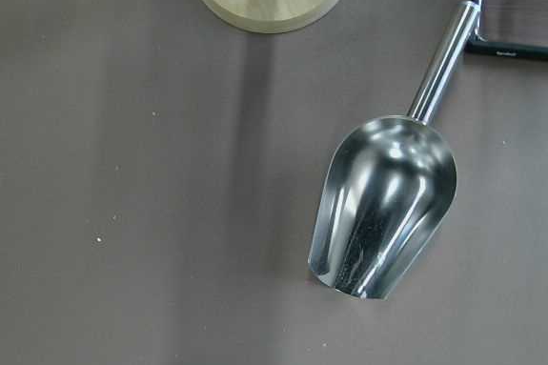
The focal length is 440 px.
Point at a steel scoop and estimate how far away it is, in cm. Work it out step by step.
Pixel: (388, 192)
Edge pixels: (362, 124), (454, 170)
Apparent span = √((454 − 362)² + (170 − 124)²) = 103 px
Physical span ≈ 7.8 cm
Depth = focal length × physical span / apparent span = 440 × 7.8 / 103 = 33.3 cm
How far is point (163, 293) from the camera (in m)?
0.375
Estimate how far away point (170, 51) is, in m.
0.385
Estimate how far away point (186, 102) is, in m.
0.382
